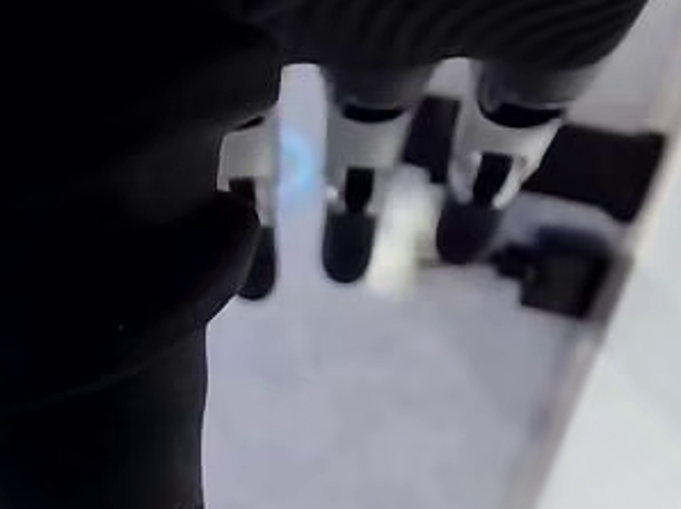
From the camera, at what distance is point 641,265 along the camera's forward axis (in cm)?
39.1

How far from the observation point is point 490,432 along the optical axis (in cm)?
53.0

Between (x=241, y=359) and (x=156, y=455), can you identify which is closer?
(x=156, y=455)

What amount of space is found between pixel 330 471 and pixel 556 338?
0.688 ft

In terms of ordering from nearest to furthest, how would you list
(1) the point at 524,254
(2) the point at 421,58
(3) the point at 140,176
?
(3) the point at 140,176 → (2) the point at 421,58 → (1) the point at 524,254

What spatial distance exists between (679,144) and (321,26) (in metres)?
0.346

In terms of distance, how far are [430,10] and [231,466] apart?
1.793 ft

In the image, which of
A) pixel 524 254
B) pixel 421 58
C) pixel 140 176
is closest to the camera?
pixel 140 176

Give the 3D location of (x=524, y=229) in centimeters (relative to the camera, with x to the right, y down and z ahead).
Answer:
(12.3, -1.5, 47.8)

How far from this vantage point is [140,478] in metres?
0.058

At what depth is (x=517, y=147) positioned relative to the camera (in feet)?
0.447

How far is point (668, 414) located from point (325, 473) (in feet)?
0.904

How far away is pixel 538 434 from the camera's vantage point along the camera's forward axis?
1.615 ft

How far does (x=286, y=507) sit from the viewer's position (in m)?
0.570

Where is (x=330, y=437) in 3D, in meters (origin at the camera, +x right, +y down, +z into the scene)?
(-0.008, 0.150, 0.554)

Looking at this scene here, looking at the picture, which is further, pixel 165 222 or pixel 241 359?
pixel 241 359

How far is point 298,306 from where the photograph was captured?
542mm

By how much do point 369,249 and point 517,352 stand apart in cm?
36.8

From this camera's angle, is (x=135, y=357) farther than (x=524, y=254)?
No

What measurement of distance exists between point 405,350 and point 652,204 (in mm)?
210

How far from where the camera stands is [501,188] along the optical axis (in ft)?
0.508

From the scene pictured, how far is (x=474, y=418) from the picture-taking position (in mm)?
530

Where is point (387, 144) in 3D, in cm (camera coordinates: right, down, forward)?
(0.9, -2.0, 13.2)
